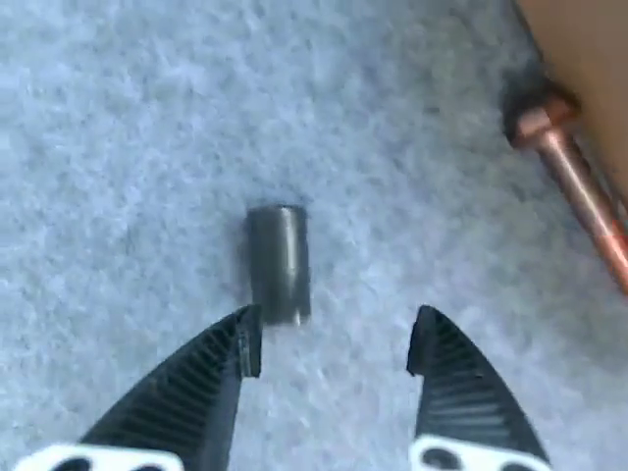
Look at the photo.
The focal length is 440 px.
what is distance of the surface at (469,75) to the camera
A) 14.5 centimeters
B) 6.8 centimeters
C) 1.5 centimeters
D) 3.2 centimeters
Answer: A
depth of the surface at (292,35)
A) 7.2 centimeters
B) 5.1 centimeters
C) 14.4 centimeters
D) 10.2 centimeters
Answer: C
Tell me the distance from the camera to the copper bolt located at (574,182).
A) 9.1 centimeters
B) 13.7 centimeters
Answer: B
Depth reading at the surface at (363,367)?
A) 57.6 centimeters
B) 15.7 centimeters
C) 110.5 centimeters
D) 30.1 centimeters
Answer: B
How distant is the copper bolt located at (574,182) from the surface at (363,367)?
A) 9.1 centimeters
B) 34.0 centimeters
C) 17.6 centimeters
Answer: A
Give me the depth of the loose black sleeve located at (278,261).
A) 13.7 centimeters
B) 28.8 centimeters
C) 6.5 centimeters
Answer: A
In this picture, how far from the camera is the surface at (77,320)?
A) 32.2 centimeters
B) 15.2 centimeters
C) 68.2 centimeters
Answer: B
